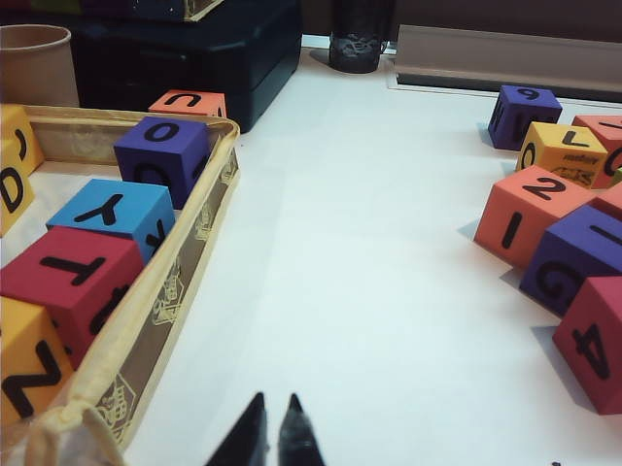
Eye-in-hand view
What's the z-distance of point [400, 194] from the camera? [mm] The camera is 382 mm from point [400, 194].
Where along the depth axis is point [69, 452], counting from the camera? [mm] The camera is 170 mm from point [69, 452].
I want the depth gap: how far behind point [579, 276] is point [212, 163]? [mm] 53 mm, approximately.
How much distance separates the camera from point [480, 144]? [mm] 470 mm from the camera.
Order point [471, 108] and point [399, 408] by distance to the camera: which is closest? It's point [399, 408].
